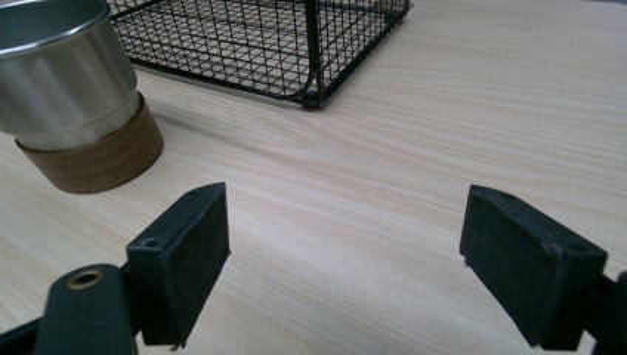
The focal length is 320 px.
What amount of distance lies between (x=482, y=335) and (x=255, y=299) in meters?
0.091

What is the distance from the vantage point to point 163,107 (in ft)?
0.814

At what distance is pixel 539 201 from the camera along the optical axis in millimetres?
165

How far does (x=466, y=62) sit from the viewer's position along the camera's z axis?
0.271m

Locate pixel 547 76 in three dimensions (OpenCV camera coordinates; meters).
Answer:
(0.184, -0.080, 0.249)

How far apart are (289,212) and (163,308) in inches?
4.26

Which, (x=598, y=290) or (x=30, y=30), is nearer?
(x=598, y=290)

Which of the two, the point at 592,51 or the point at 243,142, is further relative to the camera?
the point at 592,51

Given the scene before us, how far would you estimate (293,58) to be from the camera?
0.945ft

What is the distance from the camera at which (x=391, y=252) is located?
0.149m

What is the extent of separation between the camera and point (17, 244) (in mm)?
163

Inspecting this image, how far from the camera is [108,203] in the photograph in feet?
0.590

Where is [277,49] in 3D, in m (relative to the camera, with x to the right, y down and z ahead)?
(-0.033, -0.122, 0.303)

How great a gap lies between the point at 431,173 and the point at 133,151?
172 millimetres

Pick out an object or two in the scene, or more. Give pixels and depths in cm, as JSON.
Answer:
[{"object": "cup", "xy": [64, 82], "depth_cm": 14.2}]

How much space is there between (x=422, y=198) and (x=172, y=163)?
0.495ft

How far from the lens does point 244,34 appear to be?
13.18 inches
